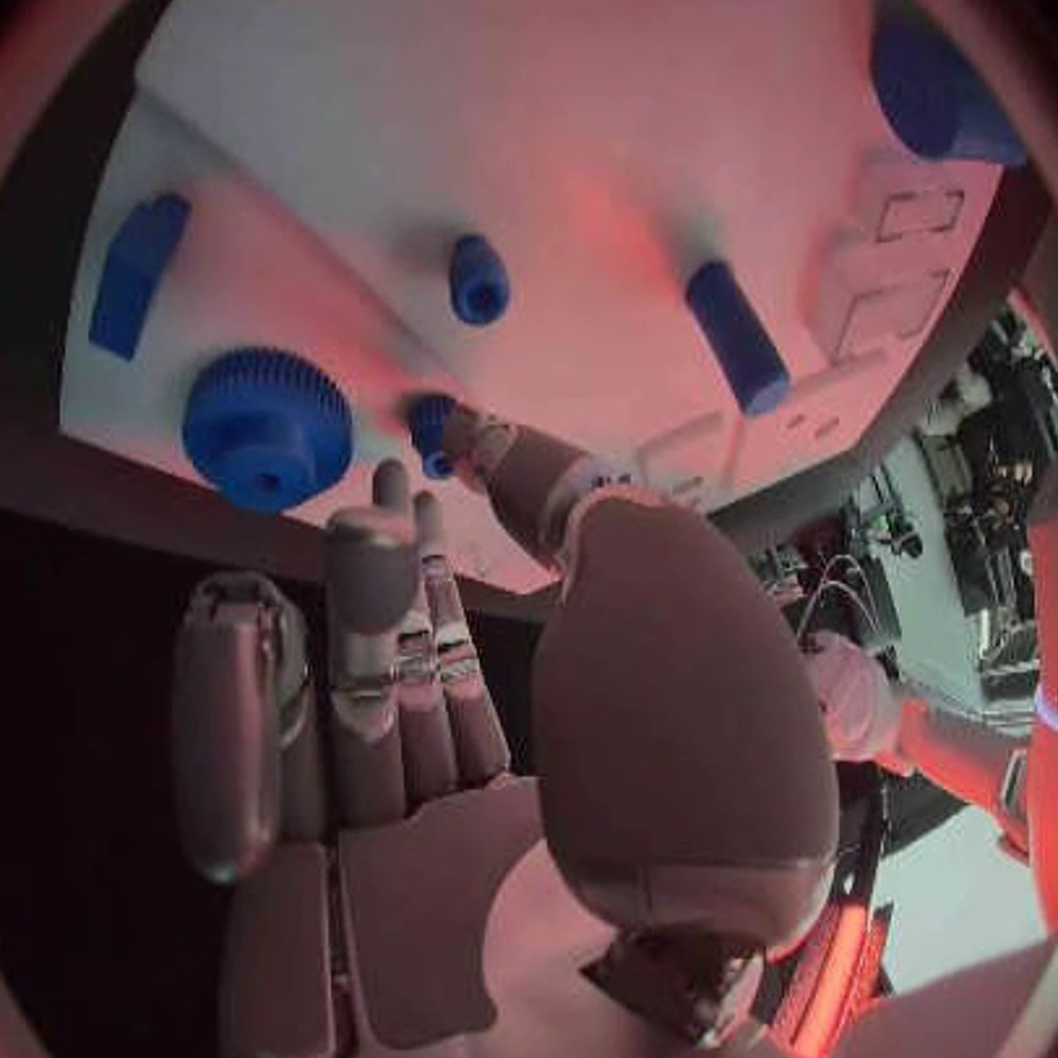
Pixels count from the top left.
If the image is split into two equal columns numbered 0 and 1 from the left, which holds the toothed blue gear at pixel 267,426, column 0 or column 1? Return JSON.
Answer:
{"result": "column 0"}
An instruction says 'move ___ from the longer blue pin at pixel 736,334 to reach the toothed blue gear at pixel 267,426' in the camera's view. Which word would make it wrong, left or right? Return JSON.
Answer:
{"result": "right"}
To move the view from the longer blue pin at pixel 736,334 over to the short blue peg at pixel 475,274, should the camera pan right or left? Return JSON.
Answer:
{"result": "left"}
